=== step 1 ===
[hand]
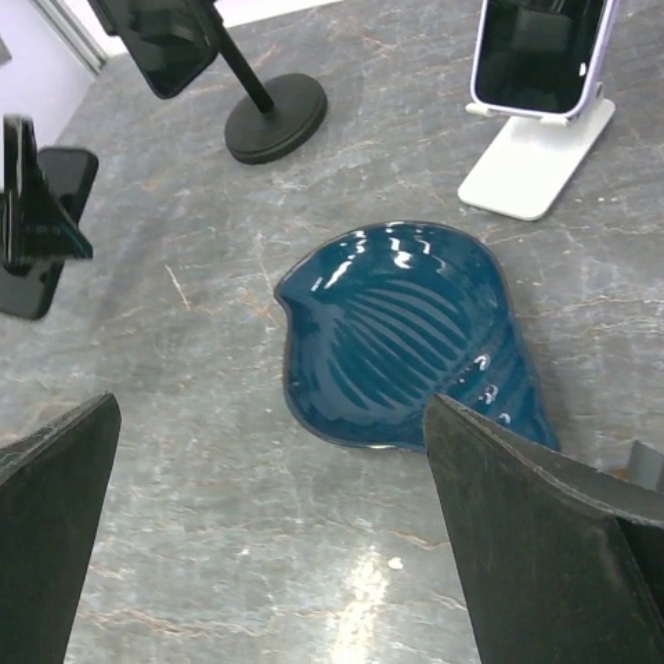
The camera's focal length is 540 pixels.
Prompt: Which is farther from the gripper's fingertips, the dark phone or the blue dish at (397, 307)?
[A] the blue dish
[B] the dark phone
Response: B

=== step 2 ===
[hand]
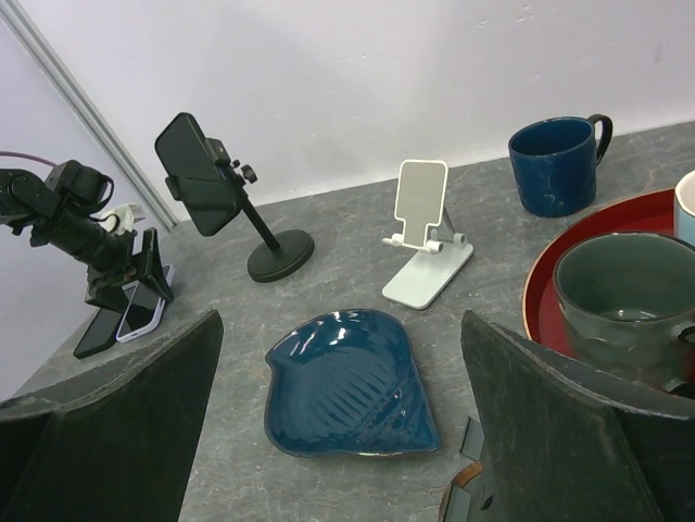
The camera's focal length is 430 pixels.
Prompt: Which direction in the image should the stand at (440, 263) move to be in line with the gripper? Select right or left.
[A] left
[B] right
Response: A

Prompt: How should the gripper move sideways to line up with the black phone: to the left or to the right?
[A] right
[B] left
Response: B

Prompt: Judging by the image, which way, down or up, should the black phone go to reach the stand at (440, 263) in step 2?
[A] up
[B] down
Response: B

